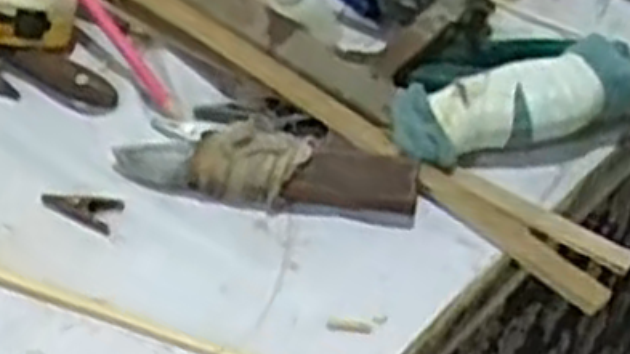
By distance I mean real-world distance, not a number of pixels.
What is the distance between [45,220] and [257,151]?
0.355ft

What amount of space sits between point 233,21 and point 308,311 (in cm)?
20.8

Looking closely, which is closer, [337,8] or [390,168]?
[390,168]

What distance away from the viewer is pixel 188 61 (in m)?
0.669

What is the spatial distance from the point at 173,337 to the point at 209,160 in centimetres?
10.7

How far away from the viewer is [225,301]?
52.6 cm

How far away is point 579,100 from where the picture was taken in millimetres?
620

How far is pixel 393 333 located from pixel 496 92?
161 millimetres

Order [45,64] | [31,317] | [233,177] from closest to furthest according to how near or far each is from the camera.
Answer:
[31,317] → [233,177] → [45,64]

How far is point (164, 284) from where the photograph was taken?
0.533 meters

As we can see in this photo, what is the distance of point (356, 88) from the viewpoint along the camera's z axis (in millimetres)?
628

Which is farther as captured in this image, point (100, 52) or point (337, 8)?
point (337, 8)

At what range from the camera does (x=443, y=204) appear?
594 millimetres

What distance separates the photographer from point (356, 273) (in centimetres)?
55.0

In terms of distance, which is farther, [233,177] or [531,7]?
[531,7]

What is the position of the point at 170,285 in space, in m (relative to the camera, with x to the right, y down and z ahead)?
(-0.065, 0.049, 0.533)

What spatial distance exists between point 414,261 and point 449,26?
0.169 metres

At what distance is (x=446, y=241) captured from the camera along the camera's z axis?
22.81 inches

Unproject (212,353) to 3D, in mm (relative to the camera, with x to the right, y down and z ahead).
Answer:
(-43, 75, 501)

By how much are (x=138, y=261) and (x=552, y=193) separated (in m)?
0.225

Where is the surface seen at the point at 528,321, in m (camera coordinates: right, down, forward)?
(0.115, 0.078, 0.655)

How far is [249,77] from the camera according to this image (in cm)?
65.0

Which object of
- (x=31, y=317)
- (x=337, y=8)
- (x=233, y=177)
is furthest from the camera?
(x=337, y=8)
